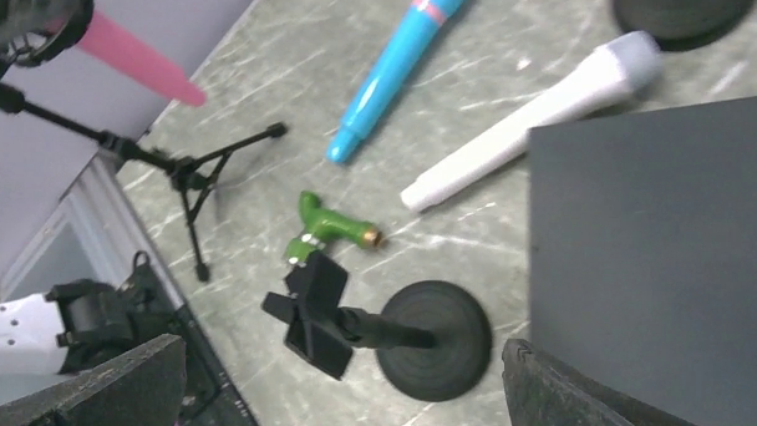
Give the horizontal offset in the image from the fingertips to the microphone at (x=618, y=70). (Unit: metres)
0.203 right

What advance is still needed to bring the fingertips level with the microphone at (x=618, y=70)? (Unit: metres) Just the number.
0.311

